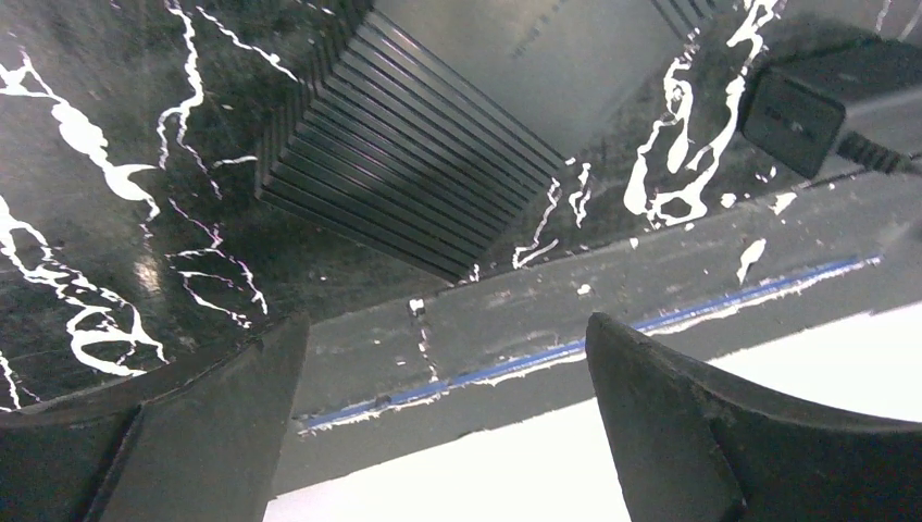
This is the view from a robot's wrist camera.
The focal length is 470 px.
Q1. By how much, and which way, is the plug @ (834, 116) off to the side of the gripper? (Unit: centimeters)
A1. 11.4 to the right

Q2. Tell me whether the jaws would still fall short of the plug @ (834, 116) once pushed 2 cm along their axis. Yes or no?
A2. yes

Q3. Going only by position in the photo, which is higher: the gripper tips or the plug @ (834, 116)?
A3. the plug @ (834, 116)

